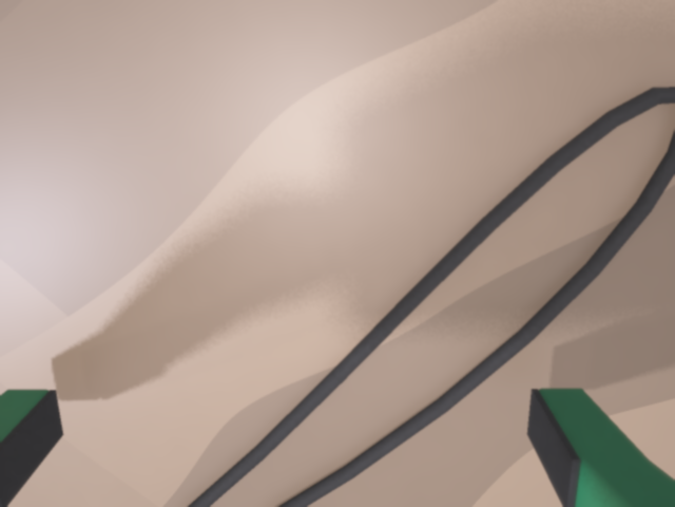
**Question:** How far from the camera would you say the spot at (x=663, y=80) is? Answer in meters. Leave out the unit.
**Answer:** 0.096

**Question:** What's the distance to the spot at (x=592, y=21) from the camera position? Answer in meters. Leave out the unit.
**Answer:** 0.094

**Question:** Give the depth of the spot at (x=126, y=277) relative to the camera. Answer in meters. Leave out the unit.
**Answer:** 0.106

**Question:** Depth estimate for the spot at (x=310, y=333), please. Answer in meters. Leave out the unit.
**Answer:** 0.109

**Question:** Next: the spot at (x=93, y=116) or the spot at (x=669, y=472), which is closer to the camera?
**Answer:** spot at (x=93, y=116)

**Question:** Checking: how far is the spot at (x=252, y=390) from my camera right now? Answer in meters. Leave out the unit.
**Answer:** 0.113

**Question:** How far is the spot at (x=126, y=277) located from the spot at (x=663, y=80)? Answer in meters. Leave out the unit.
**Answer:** 0.098

